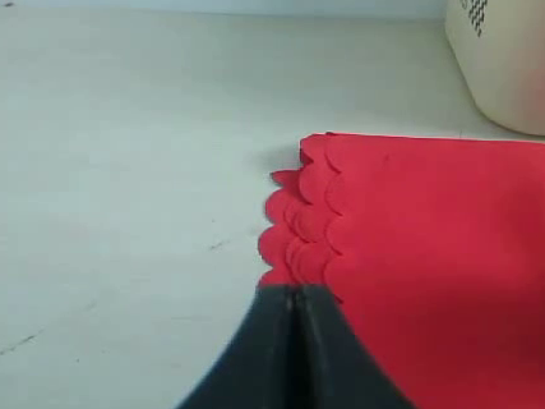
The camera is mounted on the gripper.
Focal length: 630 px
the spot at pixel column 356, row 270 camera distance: 35.9 cm.
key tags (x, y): Not found.
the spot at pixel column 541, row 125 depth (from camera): 47.4 cm.
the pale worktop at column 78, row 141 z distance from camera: 46.4 cm.
